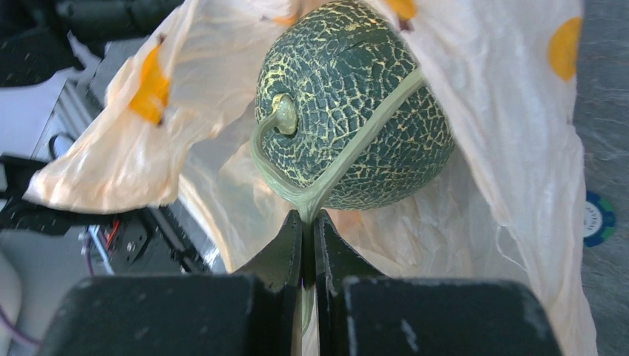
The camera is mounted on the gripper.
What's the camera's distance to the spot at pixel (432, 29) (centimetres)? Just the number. 13.0
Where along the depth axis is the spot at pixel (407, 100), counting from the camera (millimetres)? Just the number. 137
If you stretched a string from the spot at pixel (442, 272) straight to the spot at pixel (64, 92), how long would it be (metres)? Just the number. 0.730
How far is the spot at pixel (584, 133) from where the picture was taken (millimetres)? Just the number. 220
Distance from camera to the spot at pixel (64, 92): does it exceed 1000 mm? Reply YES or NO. NO
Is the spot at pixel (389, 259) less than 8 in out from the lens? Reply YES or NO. NO
